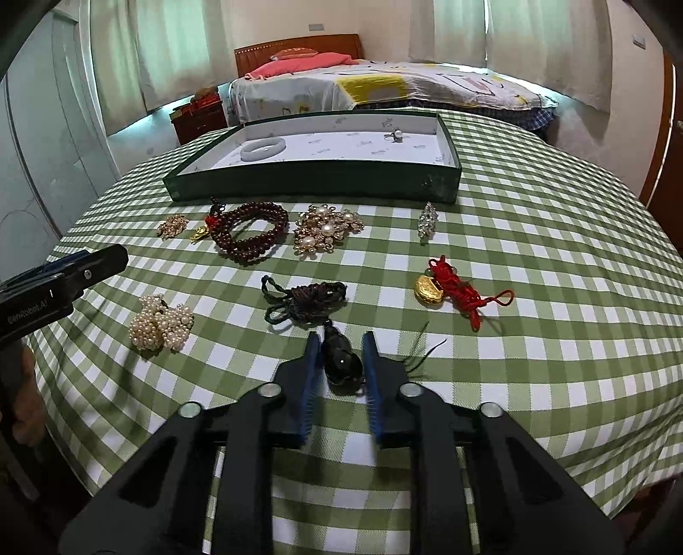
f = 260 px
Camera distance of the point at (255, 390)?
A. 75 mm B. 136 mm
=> A.
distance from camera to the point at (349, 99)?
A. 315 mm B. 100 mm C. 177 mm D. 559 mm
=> D.
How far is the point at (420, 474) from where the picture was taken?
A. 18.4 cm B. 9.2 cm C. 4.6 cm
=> C.
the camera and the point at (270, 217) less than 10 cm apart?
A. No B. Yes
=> A.
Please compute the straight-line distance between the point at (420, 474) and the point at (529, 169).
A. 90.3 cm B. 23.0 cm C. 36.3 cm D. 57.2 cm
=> C.
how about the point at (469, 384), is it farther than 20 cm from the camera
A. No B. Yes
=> A.
